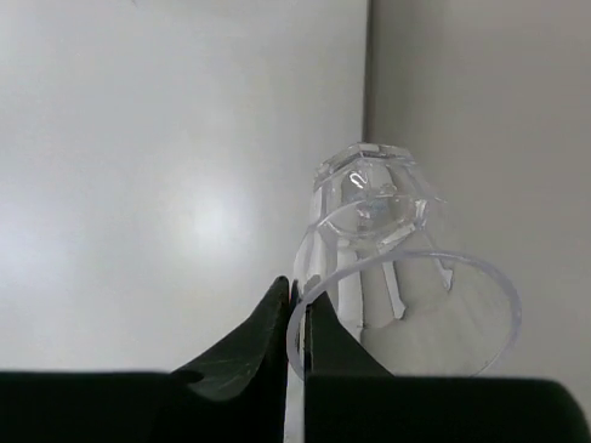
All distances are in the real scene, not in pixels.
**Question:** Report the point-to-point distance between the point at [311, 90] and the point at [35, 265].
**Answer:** around 208 millimetres

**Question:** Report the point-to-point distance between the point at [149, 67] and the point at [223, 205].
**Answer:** around 99 millimetres

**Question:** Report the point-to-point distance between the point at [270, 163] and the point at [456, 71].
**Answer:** around 138 millimetres

